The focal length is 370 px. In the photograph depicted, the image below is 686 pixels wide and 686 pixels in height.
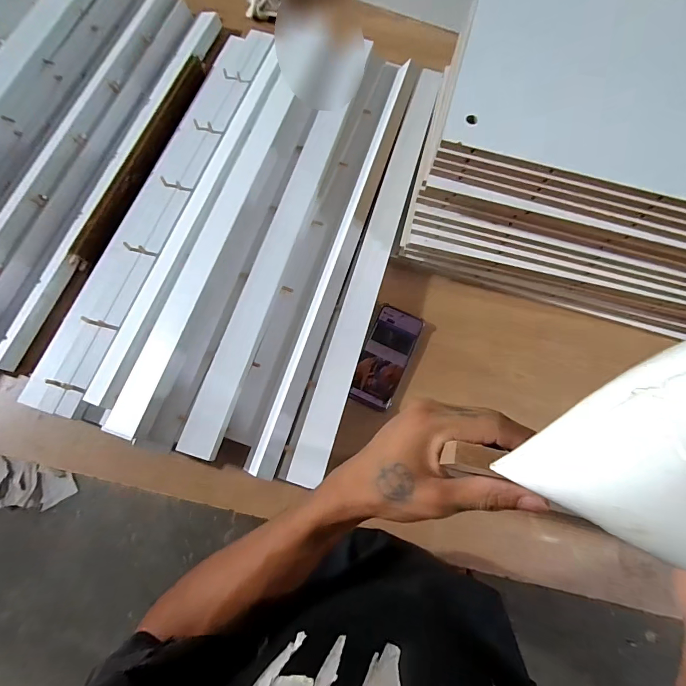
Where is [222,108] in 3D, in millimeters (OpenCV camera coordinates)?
(-219, -427, 663)

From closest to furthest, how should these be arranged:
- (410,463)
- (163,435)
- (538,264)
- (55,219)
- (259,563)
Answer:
(410,463), (259,563), (163,435), (538,264), (55,219)

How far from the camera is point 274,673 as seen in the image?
8.06 inches

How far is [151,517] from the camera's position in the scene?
4.265 ft

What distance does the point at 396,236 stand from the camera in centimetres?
61.7

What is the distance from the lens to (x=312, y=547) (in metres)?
0.275

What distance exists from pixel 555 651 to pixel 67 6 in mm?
2268

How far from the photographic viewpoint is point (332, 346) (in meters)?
0.547

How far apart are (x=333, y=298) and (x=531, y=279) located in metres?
0.308

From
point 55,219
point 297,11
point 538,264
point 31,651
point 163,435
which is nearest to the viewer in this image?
point 163,435

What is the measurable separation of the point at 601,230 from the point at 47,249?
0.828 meters

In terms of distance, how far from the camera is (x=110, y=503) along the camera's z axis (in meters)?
1.314

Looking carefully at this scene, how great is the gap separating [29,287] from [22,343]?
8.9cm

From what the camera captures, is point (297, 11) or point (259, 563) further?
point (297, 11)

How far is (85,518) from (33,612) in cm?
33.6

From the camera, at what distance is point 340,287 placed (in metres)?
0.574

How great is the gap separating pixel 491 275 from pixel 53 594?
1720mm

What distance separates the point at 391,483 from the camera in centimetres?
23.3

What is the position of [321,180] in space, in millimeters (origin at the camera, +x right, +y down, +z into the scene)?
(-35, -271, 607)

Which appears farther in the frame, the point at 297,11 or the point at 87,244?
the point at 297,11

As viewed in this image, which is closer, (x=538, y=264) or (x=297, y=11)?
(x=538, y=264)

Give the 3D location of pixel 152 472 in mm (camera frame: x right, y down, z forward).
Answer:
(-282, 191, 546)

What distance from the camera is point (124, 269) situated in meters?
0.582
